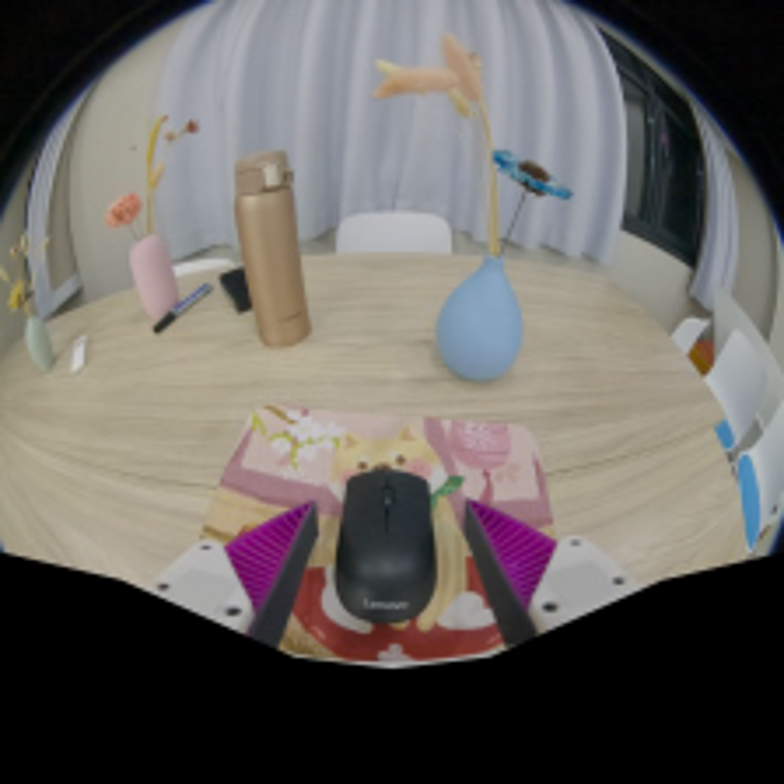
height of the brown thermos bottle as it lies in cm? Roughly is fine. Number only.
21
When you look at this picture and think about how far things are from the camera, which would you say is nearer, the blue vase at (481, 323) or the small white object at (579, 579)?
small white object
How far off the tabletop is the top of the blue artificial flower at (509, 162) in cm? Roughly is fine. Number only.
22
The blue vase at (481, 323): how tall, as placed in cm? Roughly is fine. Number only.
12
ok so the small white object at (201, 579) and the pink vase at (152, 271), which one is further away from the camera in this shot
pink vase
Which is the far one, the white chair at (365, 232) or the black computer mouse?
white chair
